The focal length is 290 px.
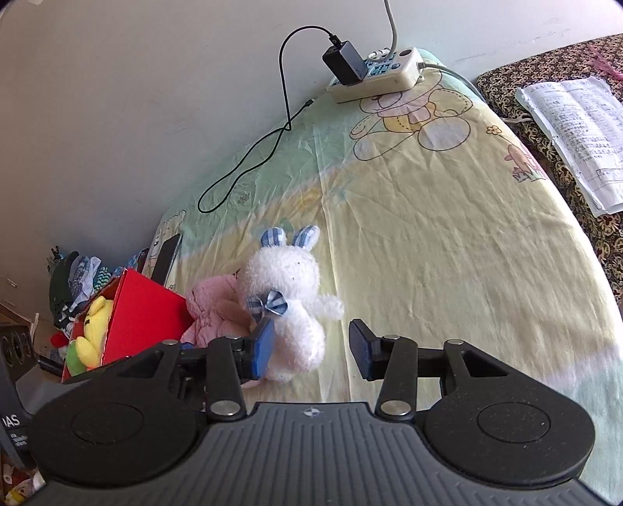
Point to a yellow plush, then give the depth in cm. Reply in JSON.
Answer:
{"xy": [94, 323], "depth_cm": 29.8}

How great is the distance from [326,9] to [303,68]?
0.133 metres

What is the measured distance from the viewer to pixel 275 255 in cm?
24.4

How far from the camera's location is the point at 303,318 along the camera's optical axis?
228 millimetres

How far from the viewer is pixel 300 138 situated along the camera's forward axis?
1.550 ft

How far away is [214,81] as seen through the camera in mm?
486

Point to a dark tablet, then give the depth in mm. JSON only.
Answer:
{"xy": [166, 259], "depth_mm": 546}

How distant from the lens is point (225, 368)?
2.89 inches

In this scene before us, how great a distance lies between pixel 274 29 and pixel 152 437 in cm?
57.9

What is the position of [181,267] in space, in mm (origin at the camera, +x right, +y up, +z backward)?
(-243, -29, -495)

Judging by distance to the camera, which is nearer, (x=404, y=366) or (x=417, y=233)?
(x=404, y=366)

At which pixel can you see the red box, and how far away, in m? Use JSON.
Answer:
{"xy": [144, 315], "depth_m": 0.301}

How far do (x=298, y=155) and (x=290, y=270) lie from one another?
26.8 cm

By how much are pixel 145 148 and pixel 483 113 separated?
2.264 ft

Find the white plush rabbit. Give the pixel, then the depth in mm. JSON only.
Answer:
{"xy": [288, 308], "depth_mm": 234}

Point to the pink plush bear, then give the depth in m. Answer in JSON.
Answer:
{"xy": [212, 308], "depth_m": 0.308}

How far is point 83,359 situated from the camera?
0.873ft

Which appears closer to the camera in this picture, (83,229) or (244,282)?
(244,282)

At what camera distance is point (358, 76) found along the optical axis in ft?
1.252

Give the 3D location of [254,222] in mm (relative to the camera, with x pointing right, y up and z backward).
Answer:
(-86, 44, -420)

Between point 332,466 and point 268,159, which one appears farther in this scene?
point 268,159

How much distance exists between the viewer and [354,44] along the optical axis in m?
0.440
